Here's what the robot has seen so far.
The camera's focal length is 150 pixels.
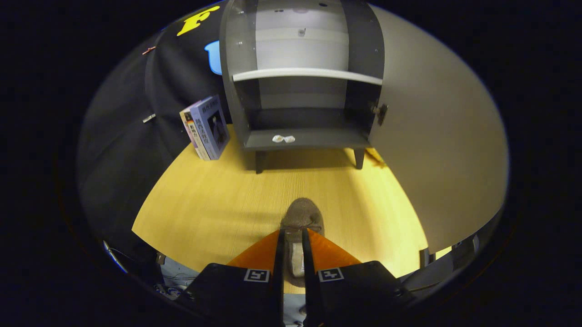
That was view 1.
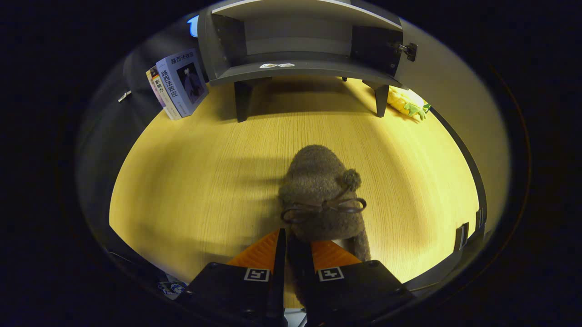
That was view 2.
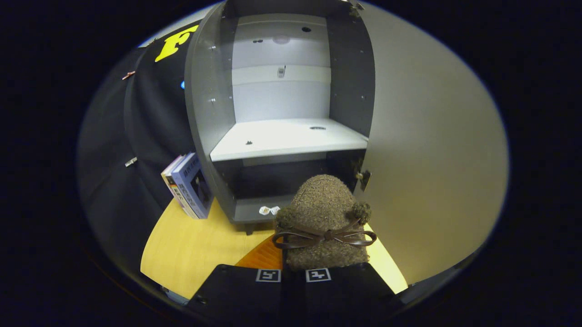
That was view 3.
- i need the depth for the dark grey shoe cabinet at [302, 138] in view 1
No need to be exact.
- Along the camera's viewing axis, the dark grey shoe cabinet at [302, 138] in view 1 is 0.38 m out.
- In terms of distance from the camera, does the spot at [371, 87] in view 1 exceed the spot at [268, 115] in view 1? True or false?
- False.
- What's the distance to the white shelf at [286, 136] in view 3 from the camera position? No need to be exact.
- Measured from the camera, the white shelf at [286, 136] in view 3 is 0.32 m away.
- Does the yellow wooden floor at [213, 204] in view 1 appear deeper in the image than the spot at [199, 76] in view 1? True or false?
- False.
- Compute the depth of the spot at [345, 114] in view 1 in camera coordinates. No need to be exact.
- The distance between the lens and the spot at [345, 114] in view 1 is 0.50 m.
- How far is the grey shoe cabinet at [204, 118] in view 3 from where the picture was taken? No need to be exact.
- The distance between the lens and the grey shoe cabinet at [204, 118] in view 3 is 0.22 m.
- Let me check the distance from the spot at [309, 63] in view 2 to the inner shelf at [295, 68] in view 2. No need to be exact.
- The distance of the spot at [309, 63] in view 2 from the inner shelf at [295, 68] in view 2 is about 0.05 m.
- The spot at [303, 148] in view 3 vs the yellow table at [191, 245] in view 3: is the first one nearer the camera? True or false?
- True.
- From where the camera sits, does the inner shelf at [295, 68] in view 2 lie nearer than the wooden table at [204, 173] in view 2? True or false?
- True.
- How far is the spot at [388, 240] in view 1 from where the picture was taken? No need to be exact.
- The camera sees the spot at [388, 240] in view 1 at a depth of 0.27 m.
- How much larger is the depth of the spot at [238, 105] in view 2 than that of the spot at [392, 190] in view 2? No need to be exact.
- The spot at [238, 105] in view 2 is farther from the camera than the spot at [392, 190] in view 2 by 0.07 m.
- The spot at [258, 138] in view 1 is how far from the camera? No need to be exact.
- The distance from the camera to the spot at [258, 138] in view 1 is 0.38 m.
